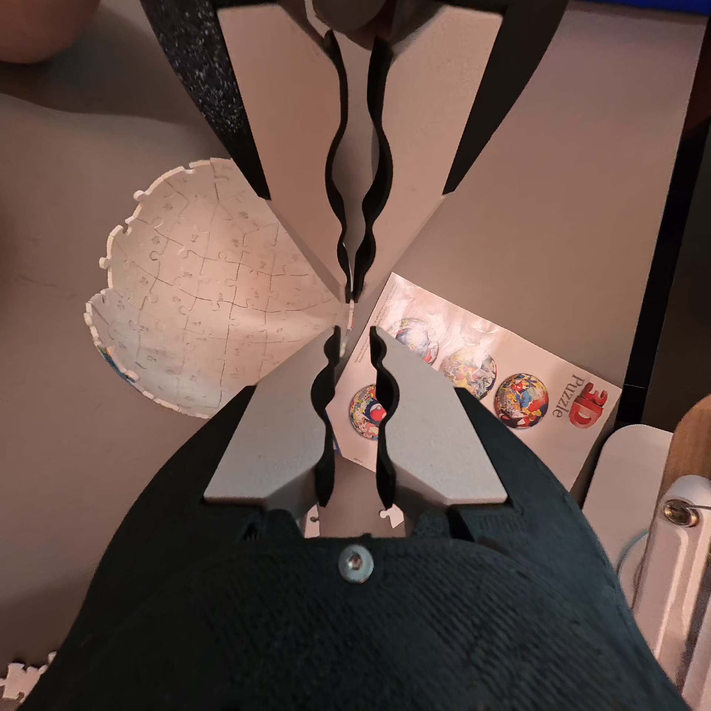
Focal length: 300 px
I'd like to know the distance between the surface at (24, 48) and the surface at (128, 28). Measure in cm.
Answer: 7.1
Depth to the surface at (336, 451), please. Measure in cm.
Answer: 24.0
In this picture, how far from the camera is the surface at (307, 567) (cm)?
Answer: 4.9
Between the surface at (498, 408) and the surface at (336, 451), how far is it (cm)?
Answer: 13.6
